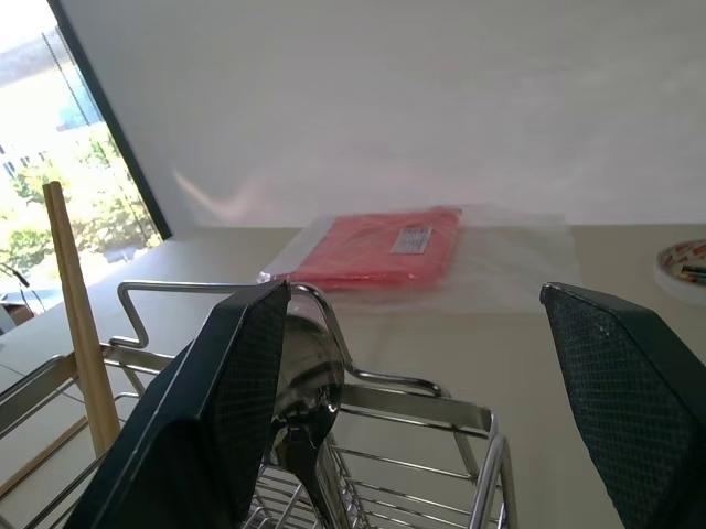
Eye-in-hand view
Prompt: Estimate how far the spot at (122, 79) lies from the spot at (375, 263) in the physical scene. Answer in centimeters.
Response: roughly 77.8 centimeters

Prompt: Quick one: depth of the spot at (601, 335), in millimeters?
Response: roughly 75 millimeters

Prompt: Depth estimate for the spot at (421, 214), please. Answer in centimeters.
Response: roughly 56.5 centimeters

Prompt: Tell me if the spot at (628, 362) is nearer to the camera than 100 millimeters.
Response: yes

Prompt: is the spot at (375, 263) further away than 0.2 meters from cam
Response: yes

